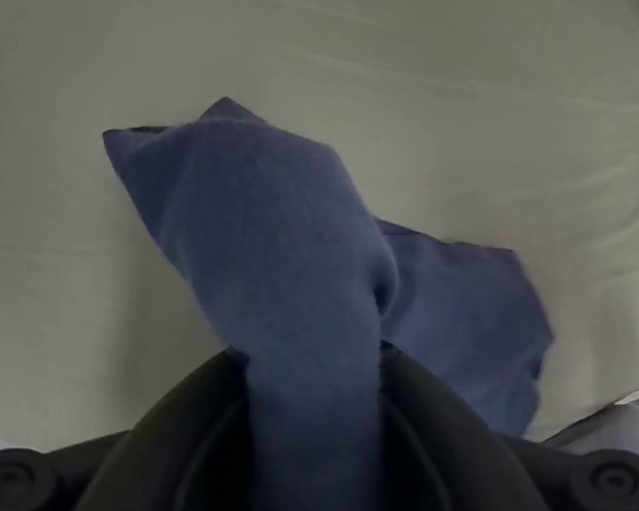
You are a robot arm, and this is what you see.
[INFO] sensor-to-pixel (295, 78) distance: 31 centimeters
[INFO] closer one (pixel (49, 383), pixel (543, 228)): Pixel (49, 383)
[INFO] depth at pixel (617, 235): 39 centimeters
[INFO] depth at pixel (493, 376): 30 centimeters
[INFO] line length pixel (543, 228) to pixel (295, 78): 28 centimeters
